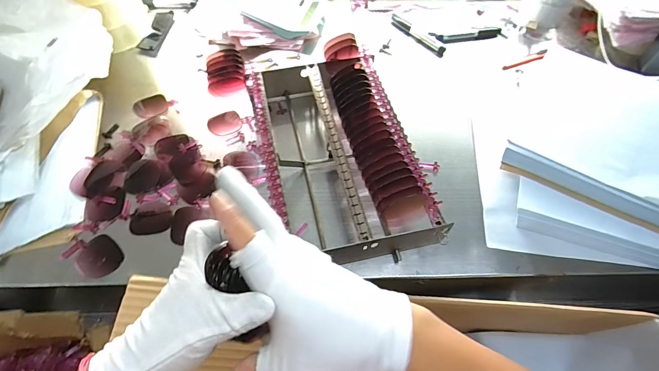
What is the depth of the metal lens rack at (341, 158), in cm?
46.8
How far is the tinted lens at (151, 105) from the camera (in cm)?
57.5
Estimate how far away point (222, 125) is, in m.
0.548
